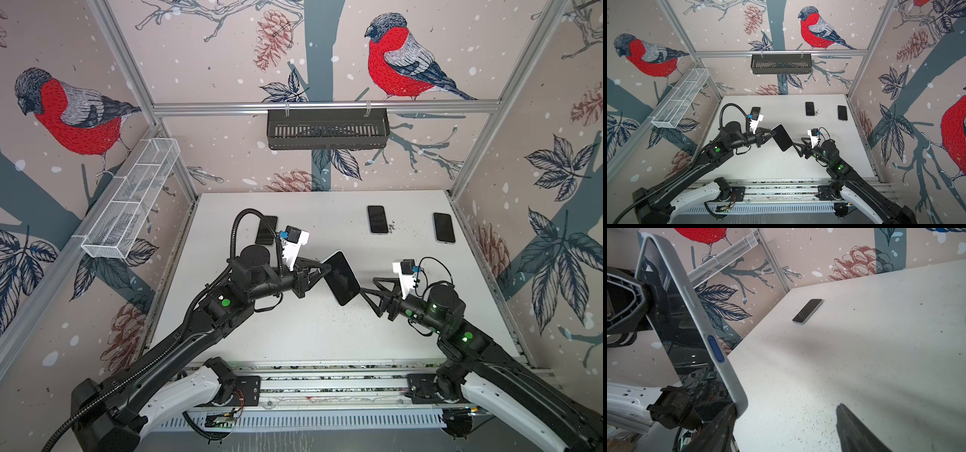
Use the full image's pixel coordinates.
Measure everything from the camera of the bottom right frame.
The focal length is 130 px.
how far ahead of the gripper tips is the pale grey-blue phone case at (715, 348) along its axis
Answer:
2.0 cm
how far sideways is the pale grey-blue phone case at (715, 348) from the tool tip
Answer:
5.1 cm left
